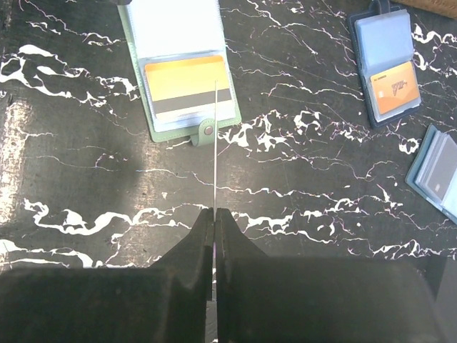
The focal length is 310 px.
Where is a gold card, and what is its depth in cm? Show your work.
Pixel: (394, 86)
Endpoints: (388, 69), (402, 104)
Size in the image = sqrt((402 - 388)^2 + (104 - 69)^2) = 38 px
Actual size: about 5.5 cm
Depth = focal length * actual size / size in the image = 310 * 5.5 / 38 = 44.9 cm
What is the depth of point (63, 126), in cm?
28.9
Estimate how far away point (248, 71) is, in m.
0.358
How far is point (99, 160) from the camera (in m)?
0.303
